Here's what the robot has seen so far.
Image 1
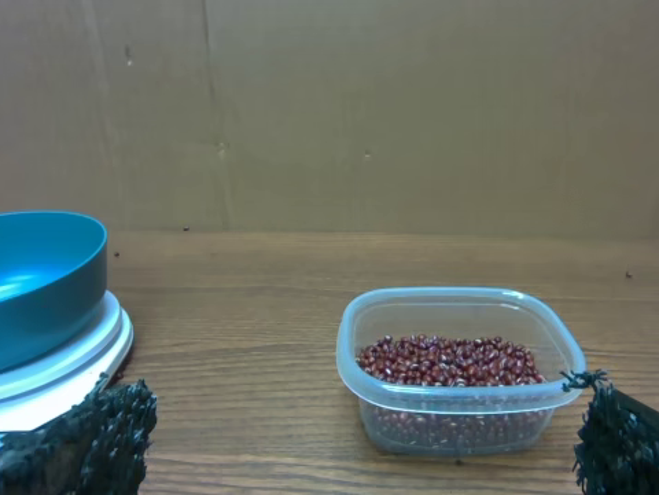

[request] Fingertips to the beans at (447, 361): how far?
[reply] 238 millimetres
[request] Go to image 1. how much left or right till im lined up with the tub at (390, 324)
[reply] 13 millimetres right
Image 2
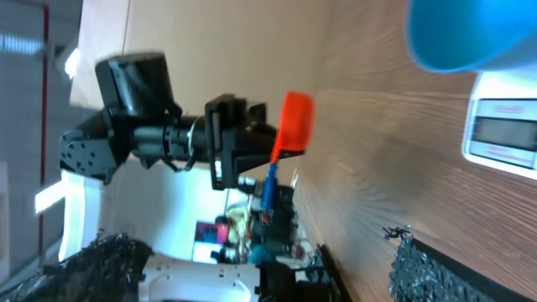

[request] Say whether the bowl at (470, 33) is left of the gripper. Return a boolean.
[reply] false
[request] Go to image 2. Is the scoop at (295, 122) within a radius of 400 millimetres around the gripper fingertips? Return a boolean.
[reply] true
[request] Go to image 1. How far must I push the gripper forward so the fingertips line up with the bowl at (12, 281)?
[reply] 271 millimetres
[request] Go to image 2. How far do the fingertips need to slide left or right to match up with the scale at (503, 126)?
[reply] 206 millimetres right
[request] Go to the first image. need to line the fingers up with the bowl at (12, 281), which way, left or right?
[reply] left
